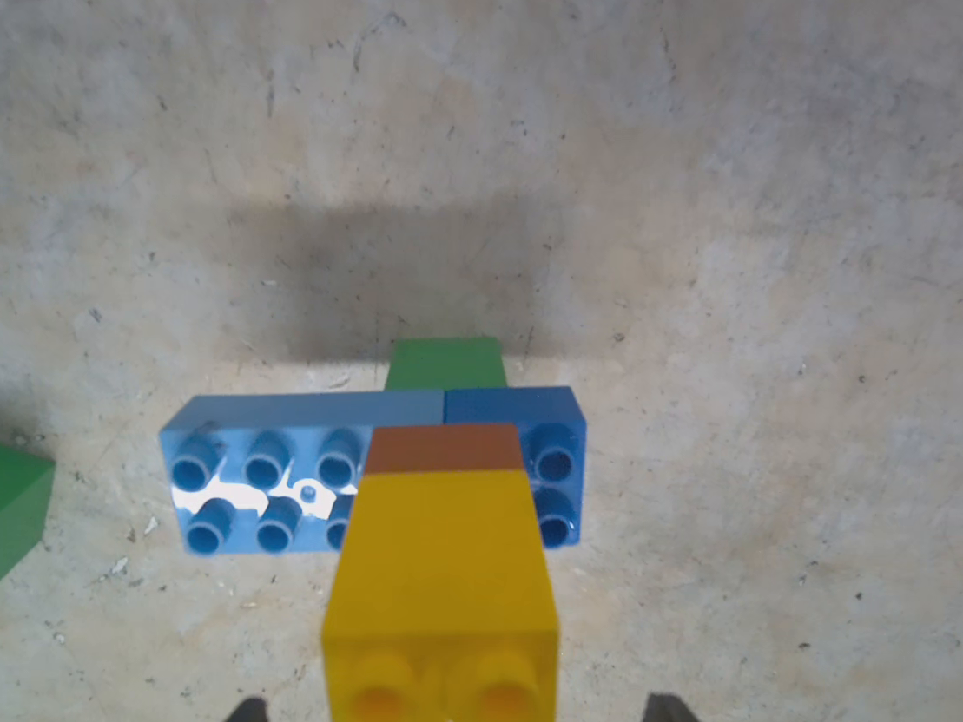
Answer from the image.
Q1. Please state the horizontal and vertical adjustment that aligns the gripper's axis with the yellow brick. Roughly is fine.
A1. left 0 cm; up 2 cm

